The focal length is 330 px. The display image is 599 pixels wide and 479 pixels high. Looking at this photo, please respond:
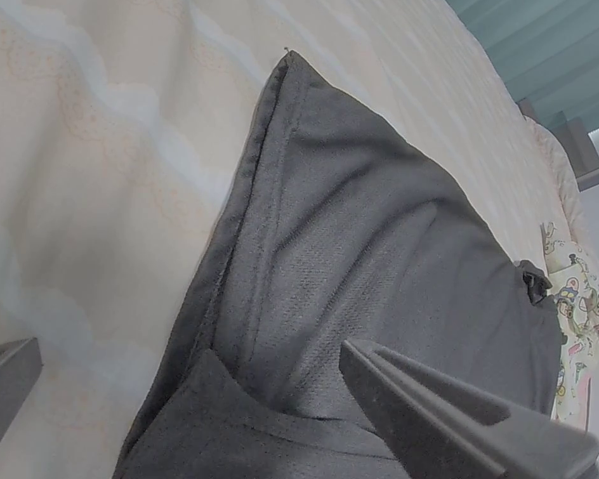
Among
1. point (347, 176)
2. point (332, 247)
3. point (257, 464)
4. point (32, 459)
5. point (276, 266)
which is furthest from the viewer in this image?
point (347, 176)

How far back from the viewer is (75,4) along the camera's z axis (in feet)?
0.31

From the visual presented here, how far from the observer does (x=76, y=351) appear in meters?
0.08

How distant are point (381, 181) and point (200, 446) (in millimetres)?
167

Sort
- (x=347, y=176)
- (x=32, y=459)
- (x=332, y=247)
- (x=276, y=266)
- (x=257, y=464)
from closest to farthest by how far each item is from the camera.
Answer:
1. (x=32, y=459)
2. (x=257, y=464)
3. (x=276, y=266)
4. (x=332, y=247)
5. (x=347, y=176)

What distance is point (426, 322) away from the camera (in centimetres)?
21.0

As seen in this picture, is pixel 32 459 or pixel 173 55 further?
pixel 173 55

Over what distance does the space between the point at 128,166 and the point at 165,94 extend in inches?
1.55

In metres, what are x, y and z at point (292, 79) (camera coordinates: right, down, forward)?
(0.000, -0.086, 0.169)

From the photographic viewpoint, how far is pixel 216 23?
152 millimetres

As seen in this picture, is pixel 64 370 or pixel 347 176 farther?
pixel 347 176

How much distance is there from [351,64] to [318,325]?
204 mm

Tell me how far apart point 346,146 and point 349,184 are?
0.02 m

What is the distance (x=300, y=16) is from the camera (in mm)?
218

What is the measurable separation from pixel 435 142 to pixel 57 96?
32.8 cm

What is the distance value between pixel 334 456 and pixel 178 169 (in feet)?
0.45

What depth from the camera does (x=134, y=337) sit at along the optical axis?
0.09 m

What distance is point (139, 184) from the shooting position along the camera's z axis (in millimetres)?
105

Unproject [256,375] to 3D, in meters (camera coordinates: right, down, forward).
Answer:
(-0.013, 0.049, 0.116)

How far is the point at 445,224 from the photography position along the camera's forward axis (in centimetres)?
26.1

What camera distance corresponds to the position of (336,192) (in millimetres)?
173

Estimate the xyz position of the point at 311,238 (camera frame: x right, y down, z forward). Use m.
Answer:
(0.006, 0.000, 0.152)

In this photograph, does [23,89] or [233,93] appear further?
[233,93]
